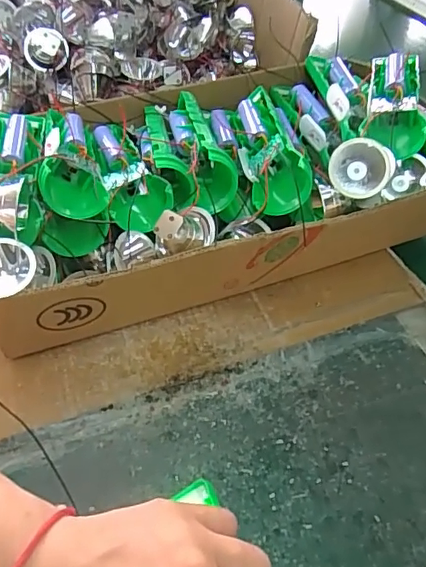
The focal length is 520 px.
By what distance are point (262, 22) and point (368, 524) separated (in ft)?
1.554

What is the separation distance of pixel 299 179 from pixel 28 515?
288mm

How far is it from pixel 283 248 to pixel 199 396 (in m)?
0.123

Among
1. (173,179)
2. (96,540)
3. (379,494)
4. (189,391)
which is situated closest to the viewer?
(96,540)

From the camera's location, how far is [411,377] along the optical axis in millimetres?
381

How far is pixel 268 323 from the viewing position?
1.327ft

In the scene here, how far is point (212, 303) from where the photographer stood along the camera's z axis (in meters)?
0.414

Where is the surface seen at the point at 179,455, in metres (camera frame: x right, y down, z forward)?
(-0.022, 0.111, 0.345)

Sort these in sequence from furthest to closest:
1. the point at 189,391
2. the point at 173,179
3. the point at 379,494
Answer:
the point at 173,179 → the point at 189,391 → the point at 379,494

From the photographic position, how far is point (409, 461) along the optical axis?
342 mm

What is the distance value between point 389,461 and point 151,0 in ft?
1.592

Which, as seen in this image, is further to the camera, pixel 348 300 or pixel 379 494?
pixel 348 300

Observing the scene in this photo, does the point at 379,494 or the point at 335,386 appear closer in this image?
the point at 379,494

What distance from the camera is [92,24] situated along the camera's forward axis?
49.4 centimetres

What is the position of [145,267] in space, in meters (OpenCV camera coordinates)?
(-0.045, -0.011, 0.342)

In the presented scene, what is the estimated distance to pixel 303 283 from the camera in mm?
429

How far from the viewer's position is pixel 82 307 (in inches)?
13.85

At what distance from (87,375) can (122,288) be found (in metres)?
0.073

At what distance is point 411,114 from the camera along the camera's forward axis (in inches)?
15.95

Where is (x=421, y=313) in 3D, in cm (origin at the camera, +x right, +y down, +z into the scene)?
(16.2, 2.3, 41.2)

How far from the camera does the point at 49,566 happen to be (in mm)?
212

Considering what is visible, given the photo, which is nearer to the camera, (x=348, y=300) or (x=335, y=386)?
(x=335, y=386)

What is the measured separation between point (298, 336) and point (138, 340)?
12.1 cm
